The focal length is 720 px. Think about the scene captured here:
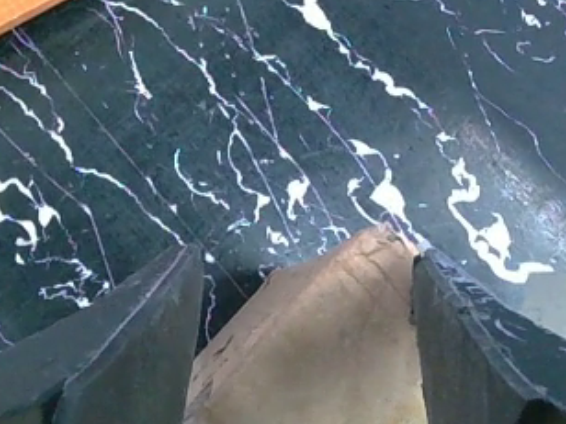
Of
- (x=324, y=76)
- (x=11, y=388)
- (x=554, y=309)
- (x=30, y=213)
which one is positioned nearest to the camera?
(x=11, y=388)

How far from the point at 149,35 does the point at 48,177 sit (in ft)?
0.293

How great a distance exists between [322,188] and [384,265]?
21.7 centimetres

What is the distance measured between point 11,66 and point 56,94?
0.027 m

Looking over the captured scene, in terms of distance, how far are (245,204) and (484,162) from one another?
0.429 feet

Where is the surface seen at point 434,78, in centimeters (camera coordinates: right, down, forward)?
(8.3, -7.4, 38.6)

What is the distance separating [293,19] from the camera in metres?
0.383

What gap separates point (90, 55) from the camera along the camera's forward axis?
370mm

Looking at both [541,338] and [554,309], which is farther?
[554,309]

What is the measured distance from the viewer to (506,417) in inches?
3.14

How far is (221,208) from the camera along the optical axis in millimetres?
366

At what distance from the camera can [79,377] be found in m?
0.083

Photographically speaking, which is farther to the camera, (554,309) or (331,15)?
(331,15)

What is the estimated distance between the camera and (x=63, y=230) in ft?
1.174

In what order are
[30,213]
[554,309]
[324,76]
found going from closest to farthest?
[554,309] → [30,213] → [324,76]

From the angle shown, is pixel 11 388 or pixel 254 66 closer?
pixel 11 388

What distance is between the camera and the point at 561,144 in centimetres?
38.8

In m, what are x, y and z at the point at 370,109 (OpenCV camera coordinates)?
(0.047, -0.055, 0.381)

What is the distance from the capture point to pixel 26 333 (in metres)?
0.350

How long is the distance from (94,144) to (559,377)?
0.314 m

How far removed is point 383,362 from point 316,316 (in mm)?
17

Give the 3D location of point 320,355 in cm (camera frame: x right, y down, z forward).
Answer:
(0.8, 3.0, 15.3)

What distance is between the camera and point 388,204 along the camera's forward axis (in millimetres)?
375
